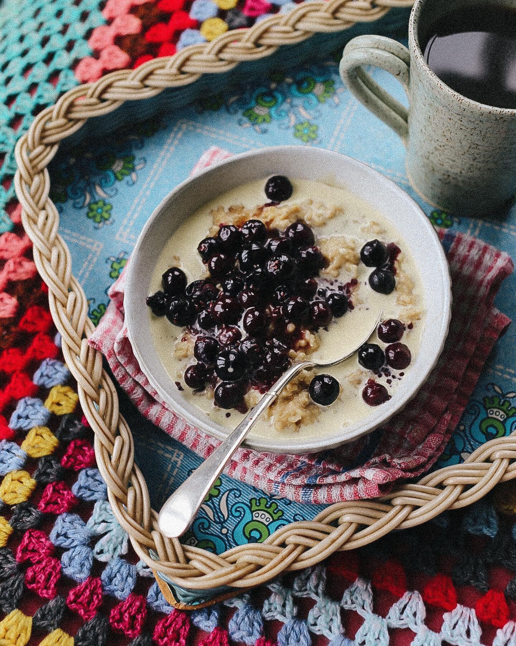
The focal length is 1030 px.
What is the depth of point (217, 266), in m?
0.551
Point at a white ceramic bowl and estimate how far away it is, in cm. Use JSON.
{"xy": [294, 169], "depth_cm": 57.7}
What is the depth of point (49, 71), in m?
0.643
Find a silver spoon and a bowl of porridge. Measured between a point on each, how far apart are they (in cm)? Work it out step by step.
Silver spoon: pixel (221, 455), depth ≈ 50.0 cm
Bowl of porridge: pixel (286, 296), depth ≈ 54.3 cm
Offset in the image plane ≈ 8.5 cm
Depth offset = 54.3 − 50.0 = 4.3 cm
Distance = √(offset in the image plane² + depth offset²) = √(8.5² + 4.3²) = 9.5 cm
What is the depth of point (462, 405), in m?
0.563
